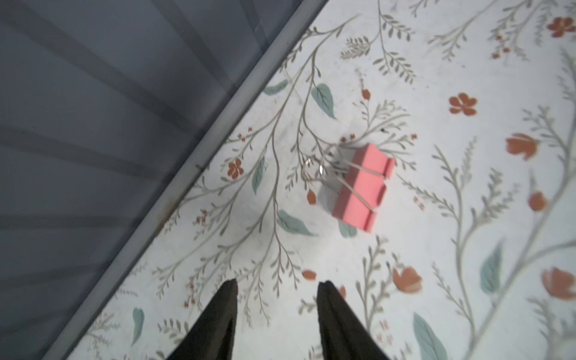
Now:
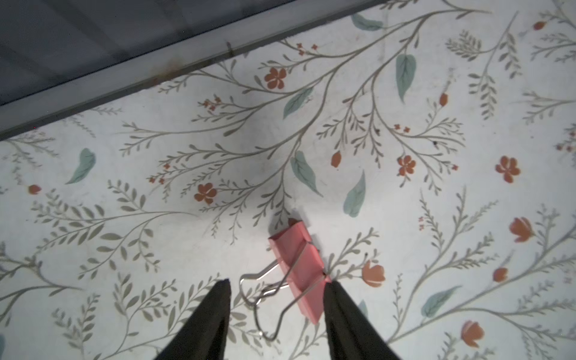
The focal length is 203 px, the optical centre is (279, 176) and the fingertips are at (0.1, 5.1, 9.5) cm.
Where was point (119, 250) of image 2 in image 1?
out of view
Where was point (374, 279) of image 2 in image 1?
[412, 284]
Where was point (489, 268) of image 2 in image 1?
[519, 202]
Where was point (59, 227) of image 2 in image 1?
out of view
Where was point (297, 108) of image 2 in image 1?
[261, 179]
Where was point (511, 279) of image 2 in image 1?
[554, 198]
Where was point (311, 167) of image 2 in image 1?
[295, 216]
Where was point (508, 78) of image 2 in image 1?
[406, 42]
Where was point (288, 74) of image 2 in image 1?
[242, 160]
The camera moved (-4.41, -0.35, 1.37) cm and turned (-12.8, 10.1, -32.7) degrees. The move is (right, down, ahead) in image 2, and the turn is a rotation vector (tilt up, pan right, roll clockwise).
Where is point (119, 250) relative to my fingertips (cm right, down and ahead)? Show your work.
Same point in image 1: out of view, so can't triangulate
Estimated depth ≈ 14.0 cm
Right of the camera ≈ -11.1 cm
Down from the camera ≈ 4.8 cm
Offset = (right, down, depth) - fingertips = (-11.1, 4.8, 14.0) - (0.1, 5.1, 9.5) = (-11.2, -0.3, 4.5) cm
Between the fingers? no
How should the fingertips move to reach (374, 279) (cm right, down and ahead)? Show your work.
Same point in image 1: (412, 284)
Lens distortion: small
Corrected for the turn = (412, 284) rotated by (12.8, -10.1, 32.7) degrees = (304, 264)
Disparity in x = 304 - 374 = -70 px
Pixels from centre = 304 - 279 = 25 px
Depth = (focal length × move right - pixels from centre × move ahead) / disparity = (203 × (-4.41) - 25 × 1.37) / (-70) = (-895.23 - 34.25) / (-70) = -929.48 / (-70) = 13.3 cm
Right of the camera ≈ 6.3 cm
Down from the camera ≈ 6.4 cm
Offset = (right, down, depth) - fingertips = (6.3, 6.4, 13.3) - (0.1, 5.1, 9.5) = (6.2, 1.3, 3.8) cm
Between the fingers? no
